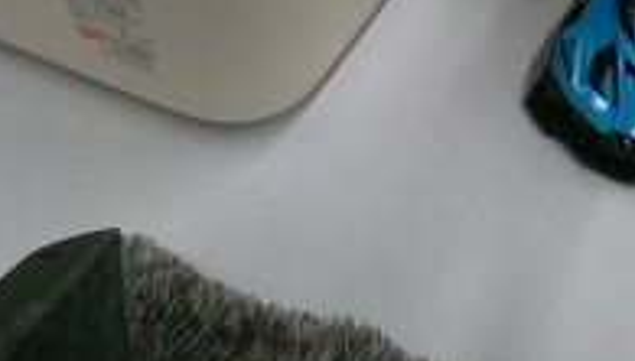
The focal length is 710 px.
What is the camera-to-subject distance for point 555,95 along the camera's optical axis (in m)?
0.222

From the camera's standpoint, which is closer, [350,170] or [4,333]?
[4,333]

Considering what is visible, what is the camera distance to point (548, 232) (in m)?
0.208

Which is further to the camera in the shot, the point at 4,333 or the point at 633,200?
the point at 633,200

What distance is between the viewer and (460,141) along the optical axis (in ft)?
0.752

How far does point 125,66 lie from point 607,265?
0.156 metres

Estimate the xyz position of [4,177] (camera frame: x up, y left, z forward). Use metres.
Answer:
(0.001, 0.098, 0.225)

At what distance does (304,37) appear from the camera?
0.692ft

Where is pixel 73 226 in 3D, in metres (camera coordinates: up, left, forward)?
(-0.014, 0.073, 0.213)

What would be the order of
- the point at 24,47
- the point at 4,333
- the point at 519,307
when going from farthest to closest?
the point at 24,47 > the point at 519,307 > the point at 4,333

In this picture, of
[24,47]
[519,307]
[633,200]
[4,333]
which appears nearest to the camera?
[4,333]

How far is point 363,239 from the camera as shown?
0.684 ft

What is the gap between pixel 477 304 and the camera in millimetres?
195

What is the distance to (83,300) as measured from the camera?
0.086m

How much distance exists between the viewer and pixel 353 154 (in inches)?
8.94

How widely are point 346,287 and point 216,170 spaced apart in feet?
0.190

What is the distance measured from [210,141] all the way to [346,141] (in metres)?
0.044

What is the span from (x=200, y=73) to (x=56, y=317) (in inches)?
5.31

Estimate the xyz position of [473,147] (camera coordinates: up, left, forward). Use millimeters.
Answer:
(10, -51, 227)

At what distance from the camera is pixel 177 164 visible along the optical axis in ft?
0.742

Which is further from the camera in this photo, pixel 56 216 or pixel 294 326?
pixel 56 216

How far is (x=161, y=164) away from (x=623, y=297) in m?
0.145

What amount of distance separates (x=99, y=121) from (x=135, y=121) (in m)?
0.012
